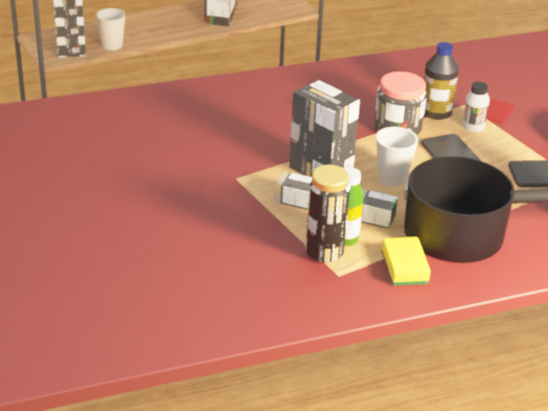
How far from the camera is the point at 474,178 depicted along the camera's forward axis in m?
1.89

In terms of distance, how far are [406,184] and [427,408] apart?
0.95 meters

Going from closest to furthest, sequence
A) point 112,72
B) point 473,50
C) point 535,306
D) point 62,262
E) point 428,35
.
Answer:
point 62,262
point 473,50
point 535,306
point 112,72
point 428,35

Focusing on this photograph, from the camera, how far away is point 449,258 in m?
1.80

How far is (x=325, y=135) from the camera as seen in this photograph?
190.6 cm

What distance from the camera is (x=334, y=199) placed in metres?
1.71

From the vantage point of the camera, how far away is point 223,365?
1.61m

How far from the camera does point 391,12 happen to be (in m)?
4.49

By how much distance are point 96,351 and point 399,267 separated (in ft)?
1.57

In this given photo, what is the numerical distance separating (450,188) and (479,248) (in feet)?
0.53

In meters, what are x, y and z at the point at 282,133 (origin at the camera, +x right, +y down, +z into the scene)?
(0.017, -0.135, 2.105)

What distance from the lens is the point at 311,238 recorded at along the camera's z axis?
1.77 meters

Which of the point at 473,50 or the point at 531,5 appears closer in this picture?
the point at 473,50

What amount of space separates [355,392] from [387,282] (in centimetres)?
105.0

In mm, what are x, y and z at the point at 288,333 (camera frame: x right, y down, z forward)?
(21, 187, 1653)

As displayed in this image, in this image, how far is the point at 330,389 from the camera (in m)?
2.76

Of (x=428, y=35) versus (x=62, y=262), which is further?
(x=428, y=35)
